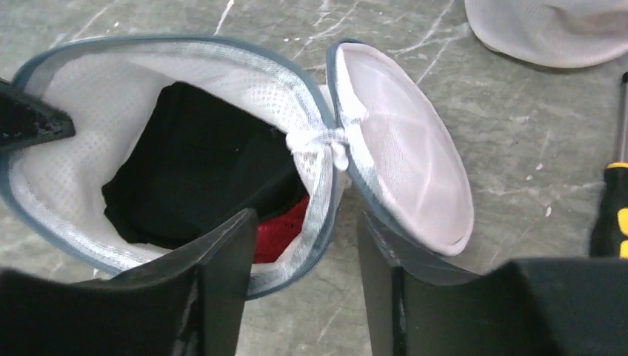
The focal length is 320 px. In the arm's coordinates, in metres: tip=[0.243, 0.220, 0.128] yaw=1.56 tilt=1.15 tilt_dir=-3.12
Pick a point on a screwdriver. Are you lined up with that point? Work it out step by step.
Screwdriver: pixel (609, 235)
Where the gripper would land if it went straight down: (307, 216)
Error right in the picture ≈ 0.218 m
Error up in the picture ≈ 0.001 m
Picture right, in the arm's axes = (cos(yaw), sin(yaw)) = (cos(1.56), sin(1.56)) = (0.011, 1.000)
Picture up, in the arm's axes = (-sin(yaw), cos(yaw)) = (-1.000, 0.011)
Move = error right × picture right + error up × picture up = 0.218 × (0.011, 1.000) + 0.001 × (-1.000, 0.011) = (0.001, 0.218) m
New position = tip + move = (0.243, 0.220) + (0.001, 0.218) = (0.244, 0.438) m
Distance to move = √(0.001² + 0.218²) = 0.218 m
Lined up (within 0.02 m)? 0.218 ≥ 0.02, so no
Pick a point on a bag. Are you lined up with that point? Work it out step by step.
Bag: pixel (98, 77)
Where the gripper would land if it went straight down: (307, 216)
Error right in the picture ≈ -0.123 m
Error up in the picture ≈ 0.082 m
Picture right, in the arm's axes = (cos(yaw), sin(yaw)) = (cos(1.56), sin(1.56)) = (0.011, 1.000)
Picture up, in the arm's axes = (-sin(yaw), cos(yaw)) = (-1.000, 0.011)
Move = error right × picture right + error up × picture up = -0.123 × (0.011, 1.000) + 0.082 × (-1.000, 0.011) = (-0.083, -0.122) m
New position = tip + move = (0.243, 0.220) + (-0.083, -0.122) = (0.160, 0.098) m
Distance to move = √((-0.083)² + (-0.122)²) = 0.148 m
Lined up (within 0.02 m)? 0.148 ≥ 0.02, so no
